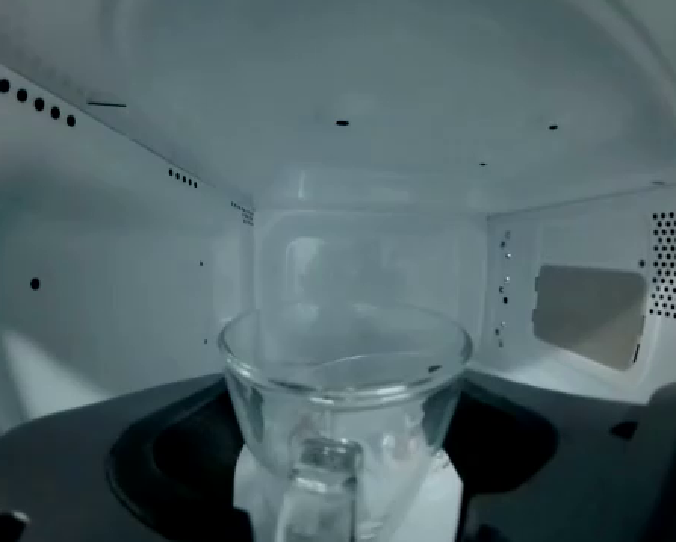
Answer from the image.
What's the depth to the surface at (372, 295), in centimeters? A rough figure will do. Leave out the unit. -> 26
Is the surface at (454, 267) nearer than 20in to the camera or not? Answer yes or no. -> yes
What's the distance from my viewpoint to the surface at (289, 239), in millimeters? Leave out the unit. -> 248
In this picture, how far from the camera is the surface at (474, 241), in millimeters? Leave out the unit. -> 251
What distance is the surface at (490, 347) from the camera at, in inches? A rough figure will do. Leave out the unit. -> 10
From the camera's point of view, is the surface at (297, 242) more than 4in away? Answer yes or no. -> yes
